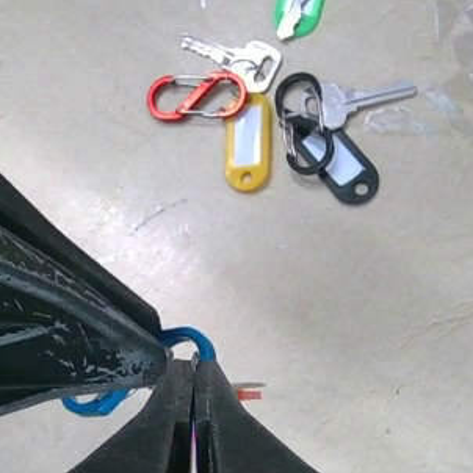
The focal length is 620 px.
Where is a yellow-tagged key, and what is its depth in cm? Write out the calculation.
Location: (248, 130)
Opposite edges: (248, 101), (248, 191)
Size in the image = 191 - 101 = 90 px
True size ≈ 4.5 cm
Distance = focal length × true size / size in the image = 620 × 4.5 / 90 = 31.0 cm
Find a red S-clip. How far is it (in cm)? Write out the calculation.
Location: (207, 83)
Opposite edges: (146, 99), (246, 93)
Size in the image = √((246 - 146)² + (99 - 93)²) = 100 px
True size ≈ 5.1 cm
Distance = focal length × true size / size in the image = 620 × 5.1 / 100 = 31.6 cm
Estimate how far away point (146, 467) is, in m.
0.083
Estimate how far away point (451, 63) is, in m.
0.279
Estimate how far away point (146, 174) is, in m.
0.308
